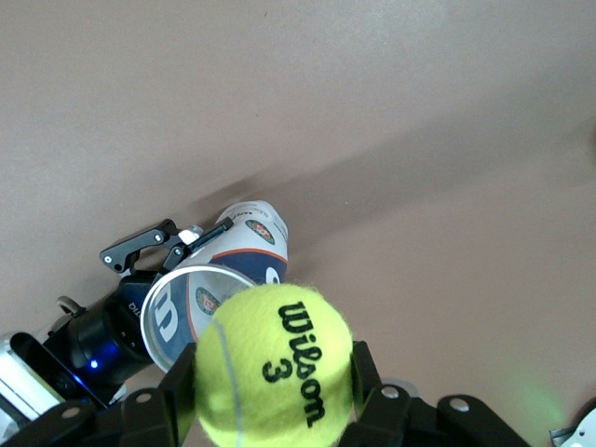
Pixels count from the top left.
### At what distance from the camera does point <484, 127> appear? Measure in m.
0.377 m

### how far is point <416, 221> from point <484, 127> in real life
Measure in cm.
12.1 cm

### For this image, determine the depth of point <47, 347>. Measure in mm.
226 mm

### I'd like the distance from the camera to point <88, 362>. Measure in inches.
9.2 in

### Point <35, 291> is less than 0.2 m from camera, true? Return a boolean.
false

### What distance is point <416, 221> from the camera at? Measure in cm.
40.9 cm

